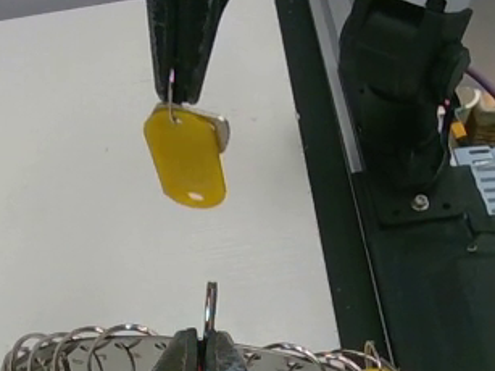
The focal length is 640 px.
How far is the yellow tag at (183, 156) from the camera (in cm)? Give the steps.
True size ~ 2.1 cm
Edges: (151, 157), (219, 155)
Size in the image = sqrt((219 - 151)**2 + (157 - 155)**2) = 68 px
Distance from the camera = focal length * true size / size in the image = 640 * 2.1 / 68 = 19.8 cm
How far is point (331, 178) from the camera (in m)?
0.557
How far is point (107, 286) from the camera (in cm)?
52.4
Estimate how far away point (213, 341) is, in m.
0.137
